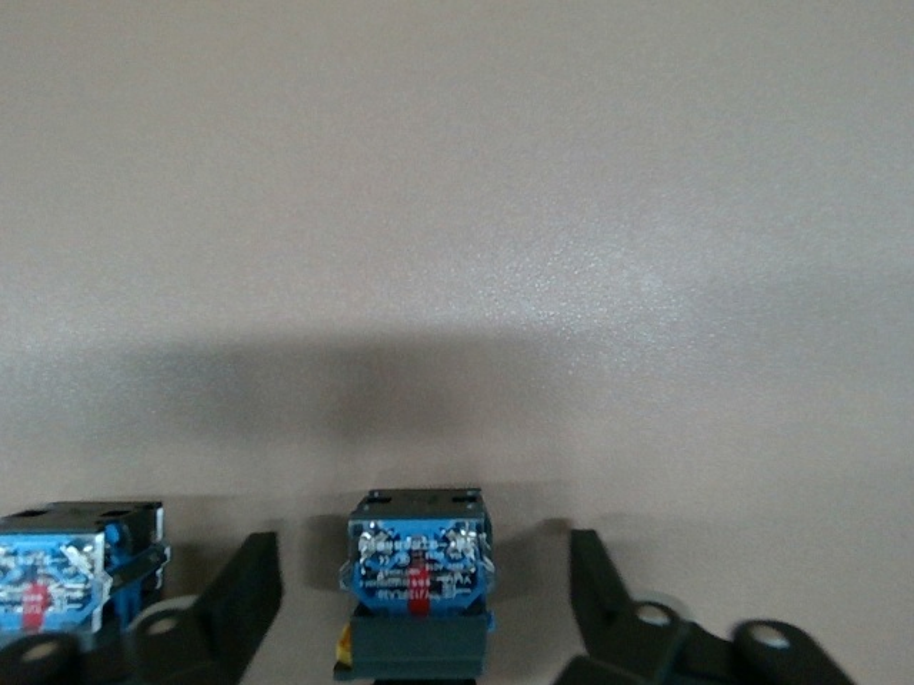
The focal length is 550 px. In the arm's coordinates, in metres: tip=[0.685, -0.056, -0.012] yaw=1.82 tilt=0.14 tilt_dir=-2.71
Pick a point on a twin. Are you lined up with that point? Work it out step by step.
Twin: at (57, 577)
Spot straight below the gripper: (424, 545)
Offset right in the image ≈ -0.089 m
Offset up in the image ≈ 0.002 m
Image right, in the arm's axes = (cos(yaw), sin(yaw)) = (cos(1.82), sin(1.82)) = (-0.247, 0.969)
Image up, in the arm's axes = (-sin(yaw), cos(yaw)) = (-0.969, -0.247)
Move = offset right · image right + offset up · image up = -0.089 · (-0.247, 0.969) + 0.002 · (-0.969, -0.247) = (0.020, -0.087) m
Target = tip + move = (0.685, -0.056) + (0.020, -0.087) = (0.705, -0.143) m
Distance to move = √(0.020² + (-0.087)²) = 0.089 m
Lined up (within 0.02 m)? 0.089 ≥ 0.02, so no
